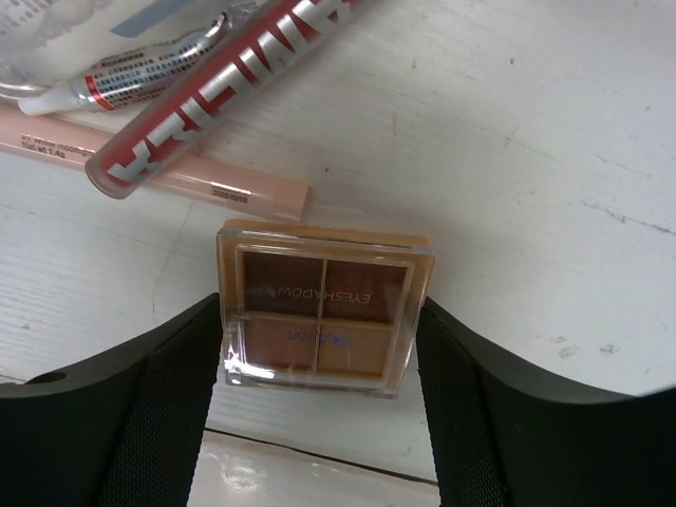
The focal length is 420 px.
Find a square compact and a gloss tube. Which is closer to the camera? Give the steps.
Square compact: at (322, 303), depth ≈ 14.0 cm
Gloss tube: at (287, 26), depth ≈ 9.0 cm
Compare the depths: 9.0 < 14.0
Closer: gloss tube
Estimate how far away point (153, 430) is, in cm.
9.0
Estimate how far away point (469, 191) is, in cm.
12.7
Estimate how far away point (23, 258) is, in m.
0.145
